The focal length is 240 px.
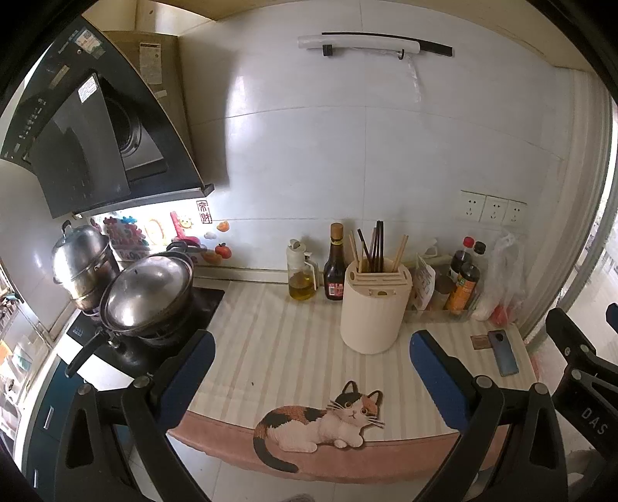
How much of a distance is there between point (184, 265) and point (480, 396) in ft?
2.474

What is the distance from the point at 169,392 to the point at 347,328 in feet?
1.678

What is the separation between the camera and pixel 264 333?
634mm

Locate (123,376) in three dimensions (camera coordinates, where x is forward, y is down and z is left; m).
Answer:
(0.483, 0.340, 0.564)

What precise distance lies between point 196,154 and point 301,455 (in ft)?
2.600

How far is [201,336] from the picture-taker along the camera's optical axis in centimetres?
10.2

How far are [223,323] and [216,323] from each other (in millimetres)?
27

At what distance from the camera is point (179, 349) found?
58.0 centimetres

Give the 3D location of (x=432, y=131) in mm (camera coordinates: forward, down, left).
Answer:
(452, -315, -290)

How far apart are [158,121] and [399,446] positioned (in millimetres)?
863

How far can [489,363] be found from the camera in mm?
480

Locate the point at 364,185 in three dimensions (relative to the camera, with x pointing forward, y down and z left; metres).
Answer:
(0.572, -0.198, -0.136)

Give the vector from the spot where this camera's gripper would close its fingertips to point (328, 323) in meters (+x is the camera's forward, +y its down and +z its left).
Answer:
(0.527, 0.135, -0.050)

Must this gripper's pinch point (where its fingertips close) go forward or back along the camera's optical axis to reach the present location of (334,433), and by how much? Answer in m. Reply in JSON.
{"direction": "forward", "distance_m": 0.278}

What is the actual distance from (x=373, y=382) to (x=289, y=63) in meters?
0.774

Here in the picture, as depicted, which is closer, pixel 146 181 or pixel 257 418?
pixel 257 418

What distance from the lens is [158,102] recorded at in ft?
1.047

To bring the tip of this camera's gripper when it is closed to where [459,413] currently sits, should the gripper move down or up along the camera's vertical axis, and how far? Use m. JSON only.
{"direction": "down", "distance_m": 0.021}

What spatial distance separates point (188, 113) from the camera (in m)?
0.485

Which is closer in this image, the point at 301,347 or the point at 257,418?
the point at 257,418

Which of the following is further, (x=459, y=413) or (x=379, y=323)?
(x=379, y=323)

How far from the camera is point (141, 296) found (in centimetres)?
53.4

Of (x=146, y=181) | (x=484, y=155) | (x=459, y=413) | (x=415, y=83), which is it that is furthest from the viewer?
(x=146, y=181)

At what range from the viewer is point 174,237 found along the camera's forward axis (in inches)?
30.00

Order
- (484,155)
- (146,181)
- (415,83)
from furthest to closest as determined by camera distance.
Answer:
1. (146,181)
2. (484,155)
3. (415,83)

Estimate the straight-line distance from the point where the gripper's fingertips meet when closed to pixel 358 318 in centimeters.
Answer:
39.3

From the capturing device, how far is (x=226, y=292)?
30.33 inches
